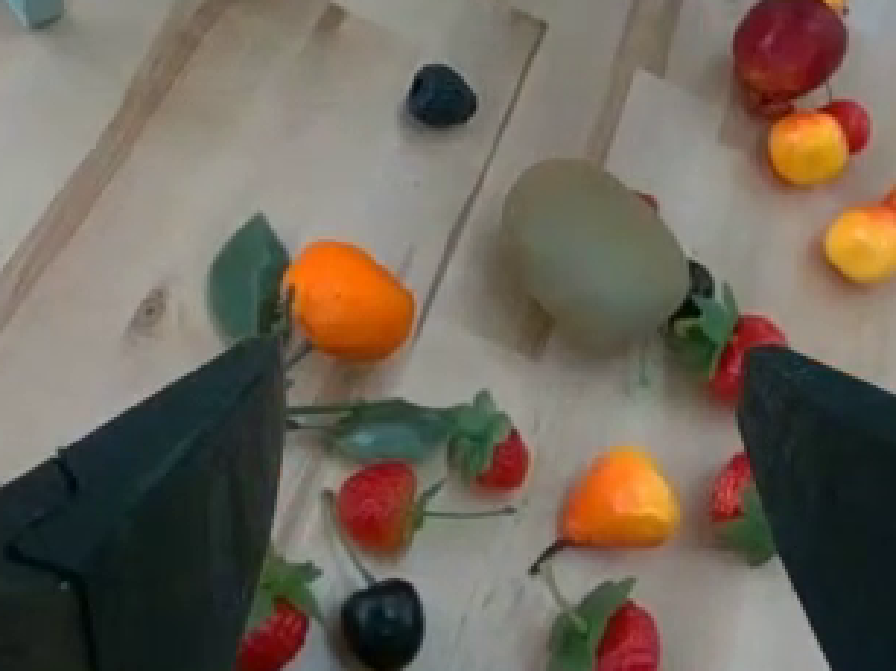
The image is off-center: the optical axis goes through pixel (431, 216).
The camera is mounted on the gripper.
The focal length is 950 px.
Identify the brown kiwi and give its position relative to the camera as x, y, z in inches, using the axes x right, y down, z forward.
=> (2.2, 0.4, 12.6)
